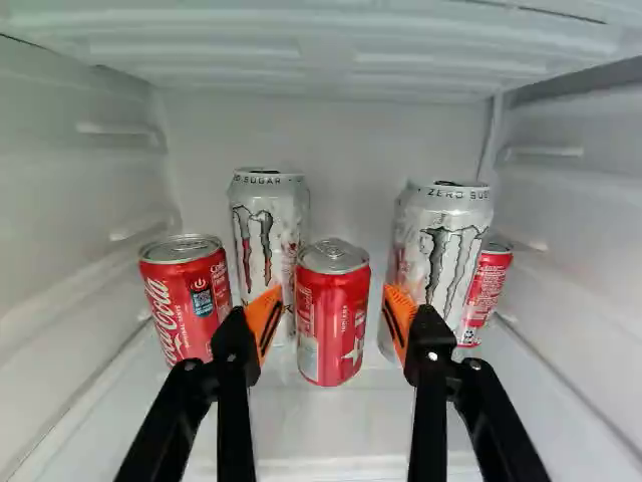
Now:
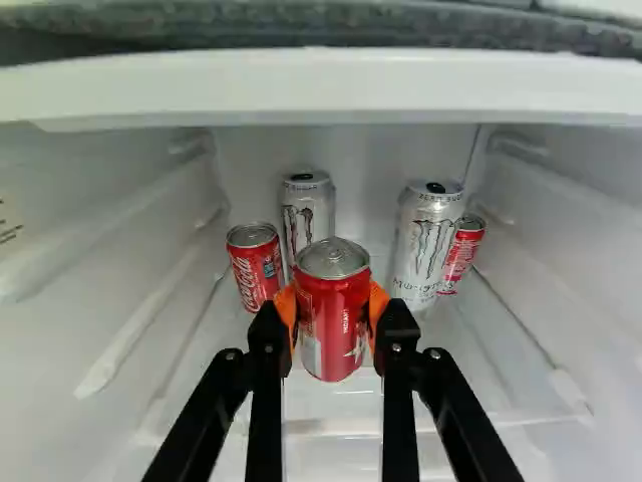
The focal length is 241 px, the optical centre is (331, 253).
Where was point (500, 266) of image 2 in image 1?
[533, 307]
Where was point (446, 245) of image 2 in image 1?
[471, 268]
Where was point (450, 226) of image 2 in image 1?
[477, 238]
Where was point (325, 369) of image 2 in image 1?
moved
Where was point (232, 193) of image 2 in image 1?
[184, 207]
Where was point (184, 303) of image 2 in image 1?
[60, 352]
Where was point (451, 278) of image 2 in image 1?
[472, 323]
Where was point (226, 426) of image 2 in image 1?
on the gripper
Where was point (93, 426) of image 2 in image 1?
out of view
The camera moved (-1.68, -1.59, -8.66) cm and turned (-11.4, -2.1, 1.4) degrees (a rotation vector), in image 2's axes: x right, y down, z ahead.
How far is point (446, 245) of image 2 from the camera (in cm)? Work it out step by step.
Match in image 1: (471, 268)
Lens distortion: small
Without the rotation = (471, 268) rotated by (11.4, 2.1, -1.4) degrees = (484, 216)
Disparity in x = 484 − 446 = 38 px
Pixels from centre = 484 − 331 = 153 px
Depth = (focal length × move right − pixels from centre × move ahead) ÷ disparity = (241 × (-1.68) − 153 × (-8.66)) ÷ 38 = (-404.88 − (-1324.98)) ÷ 38 = 920.1 ÷ 38 = 24.2 cm
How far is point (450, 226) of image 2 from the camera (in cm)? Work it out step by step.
Match in image 1: (477, 238)
Lens distortion: small
Without the rotation = (477, 238) rotated by (11.4, 2.1, -1.4) degrees = (494, 184)
Disparity in x = 494 − 450 = 44 px
Pixels from centre = 494 − 331 = 163 px
Depth = (focal length × move right − pixels from centre × move ahead) ÷ disparity = (241 × (-1.68) − 163 × (-8.66)) ÷ 44 = (-404.88 − (-1411.58)) ÷ 44 = 1006.7 ÷ 44 = 22.9 cm
